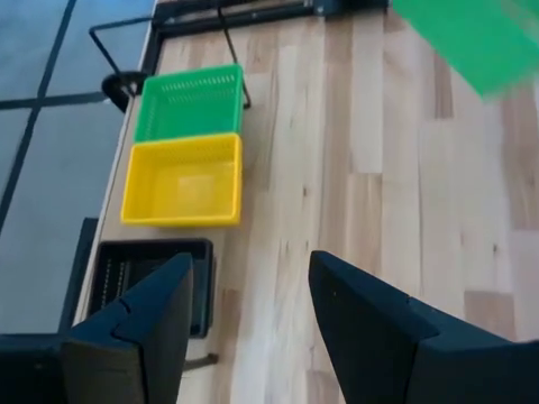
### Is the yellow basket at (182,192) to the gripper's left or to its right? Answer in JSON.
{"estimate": "left"}

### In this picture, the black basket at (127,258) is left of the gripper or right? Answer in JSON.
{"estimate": "left"}

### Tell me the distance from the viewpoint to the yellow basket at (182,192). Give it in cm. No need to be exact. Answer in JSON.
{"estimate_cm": 54}

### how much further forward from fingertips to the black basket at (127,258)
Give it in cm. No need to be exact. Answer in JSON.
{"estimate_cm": 35}

